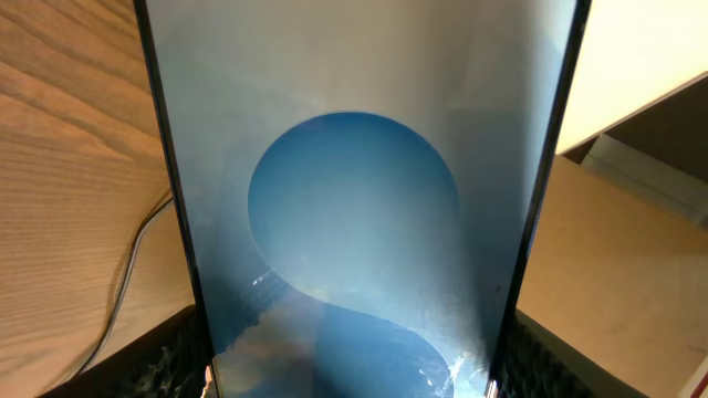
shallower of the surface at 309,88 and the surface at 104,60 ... surface at 309,88
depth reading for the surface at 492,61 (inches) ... 2.5
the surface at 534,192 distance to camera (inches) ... 2.8
